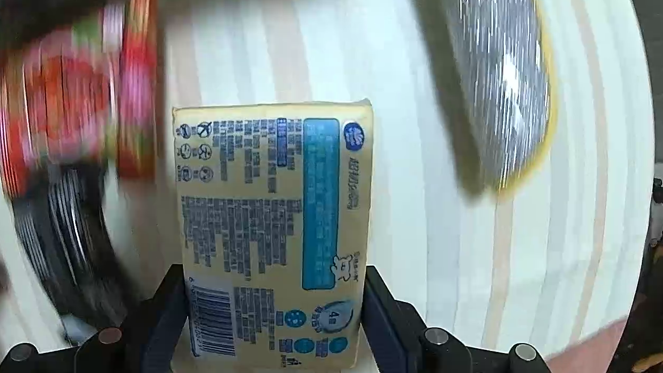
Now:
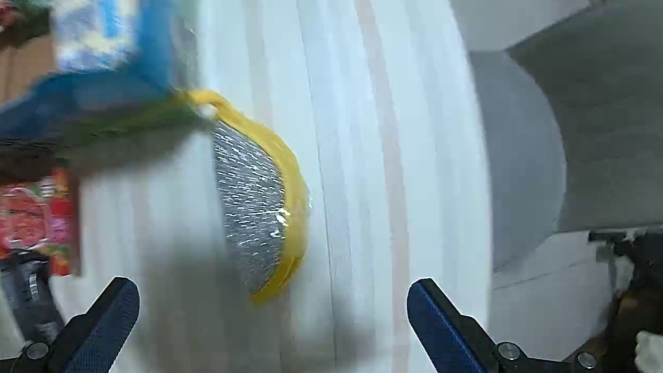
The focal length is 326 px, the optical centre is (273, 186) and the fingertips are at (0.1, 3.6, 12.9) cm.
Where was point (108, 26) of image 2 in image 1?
out of view
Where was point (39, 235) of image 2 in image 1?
[89, 120]
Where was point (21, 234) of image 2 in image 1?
[54, 129]
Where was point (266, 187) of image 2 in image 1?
[524, 26]
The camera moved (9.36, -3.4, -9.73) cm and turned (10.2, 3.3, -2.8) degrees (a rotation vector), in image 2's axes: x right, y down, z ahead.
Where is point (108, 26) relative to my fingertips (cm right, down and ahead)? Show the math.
Match in image 1: out of view, so can't triangulate
Estimated depth ≈ 15.8 cm
Right of the camera ≈ -9.8 cm
Down from the camera ≈ -9.5 cm
Offset = (right, down, depth) − fingertips = (-9.8, -9.5, 15.8) − (0.1, 3.6, 12.9) = (-9.9, -13.1, 2.9) cm
Would the fingertips close on that exact spot? no
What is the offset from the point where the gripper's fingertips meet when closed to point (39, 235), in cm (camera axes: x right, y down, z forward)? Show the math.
Match in image 1: (89, 120)
Lens distortion: too large to triangulate
Estimated depth ≈ 19.3 cm
Right of the camera ≈ -17.3 cm
Down from the camera ≈ 3.7 cm
Offset = (right, down, depth) − fingertips = (-17.3, 3.7, 19.3) − (0.1, 3.6, 12.9) = (-17.4, 0.1, 6.4) cm
Would the fingertips close on that exact spot? no
